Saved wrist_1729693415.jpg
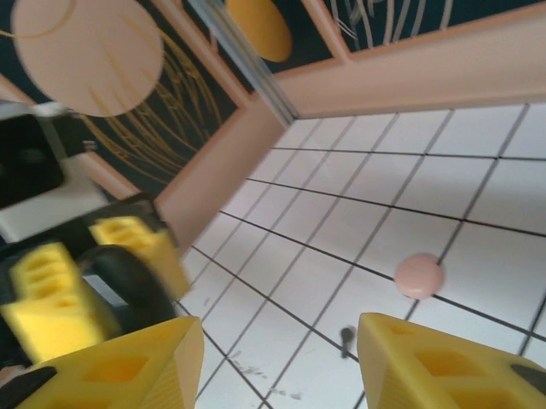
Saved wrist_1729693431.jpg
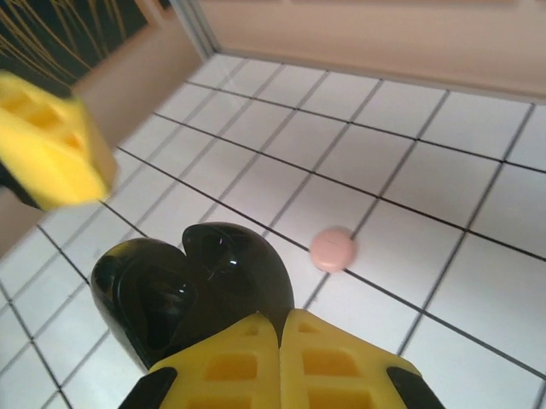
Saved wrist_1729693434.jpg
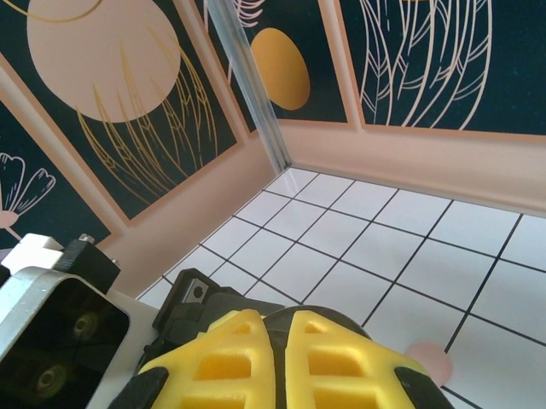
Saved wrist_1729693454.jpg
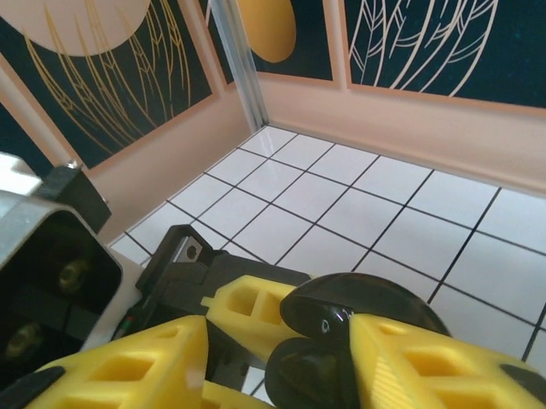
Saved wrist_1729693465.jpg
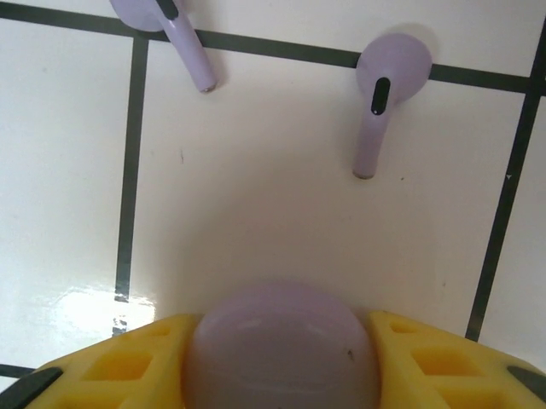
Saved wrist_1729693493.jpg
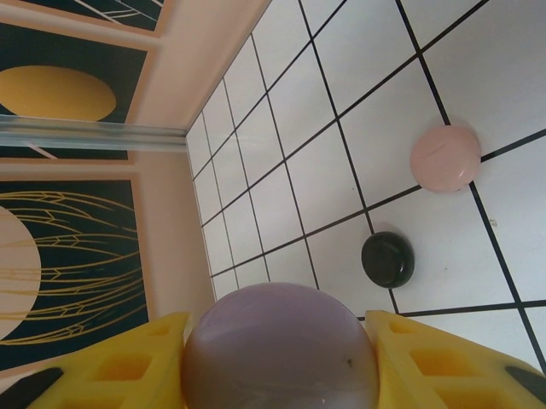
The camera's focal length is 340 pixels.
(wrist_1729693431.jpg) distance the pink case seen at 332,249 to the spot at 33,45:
59.7 cm
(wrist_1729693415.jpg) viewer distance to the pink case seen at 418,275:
36.2 cm
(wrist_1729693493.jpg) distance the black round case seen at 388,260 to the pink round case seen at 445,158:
9.5 cm
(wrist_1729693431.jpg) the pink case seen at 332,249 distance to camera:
36.7 cm
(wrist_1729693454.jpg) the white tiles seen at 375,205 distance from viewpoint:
53.4 cm
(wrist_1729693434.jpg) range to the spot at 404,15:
47.9 cm
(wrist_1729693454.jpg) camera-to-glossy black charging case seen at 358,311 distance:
8.8 cm
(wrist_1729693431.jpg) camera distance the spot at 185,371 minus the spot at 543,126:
-32.2 cm
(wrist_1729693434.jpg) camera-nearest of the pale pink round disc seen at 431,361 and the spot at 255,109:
the pale pink round disc seen at 431,361
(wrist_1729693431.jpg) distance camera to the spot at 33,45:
56.1 cm
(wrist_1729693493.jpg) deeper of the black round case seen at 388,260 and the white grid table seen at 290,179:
the white grid table
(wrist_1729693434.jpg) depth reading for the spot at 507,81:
44.1 cm
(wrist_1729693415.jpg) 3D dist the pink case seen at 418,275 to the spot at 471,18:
34.9 cm
